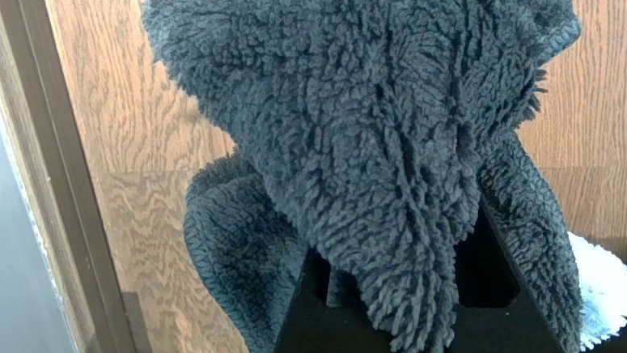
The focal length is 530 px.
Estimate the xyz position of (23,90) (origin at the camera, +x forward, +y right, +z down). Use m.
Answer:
(0.428, -0.226, -0.067)

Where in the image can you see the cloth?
(357, 100)

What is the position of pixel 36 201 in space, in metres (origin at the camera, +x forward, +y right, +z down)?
(0.460, -0.232, 0.021)

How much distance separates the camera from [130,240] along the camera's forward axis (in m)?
0.560

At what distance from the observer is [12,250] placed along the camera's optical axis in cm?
44.2

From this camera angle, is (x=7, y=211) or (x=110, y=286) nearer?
(x=7, y=211)

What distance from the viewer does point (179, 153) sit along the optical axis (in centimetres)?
51.4

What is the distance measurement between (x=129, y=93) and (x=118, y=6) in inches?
2.98

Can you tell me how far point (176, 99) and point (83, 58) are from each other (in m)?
0.084

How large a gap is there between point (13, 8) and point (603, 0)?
472 millimetres

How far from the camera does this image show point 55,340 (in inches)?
19.68

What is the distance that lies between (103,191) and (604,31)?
488 millimetres

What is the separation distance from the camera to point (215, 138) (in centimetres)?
50.6

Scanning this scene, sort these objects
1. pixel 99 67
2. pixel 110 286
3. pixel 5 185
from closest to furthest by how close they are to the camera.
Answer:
pixel 5 185, pixel 99 67, pixel 110 286

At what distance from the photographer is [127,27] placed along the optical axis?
18.19 inches

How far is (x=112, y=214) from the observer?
54.7cm

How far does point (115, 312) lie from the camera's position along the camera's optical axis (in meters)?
0.578

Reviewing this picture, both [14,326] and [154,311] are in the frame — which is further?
[154,311]
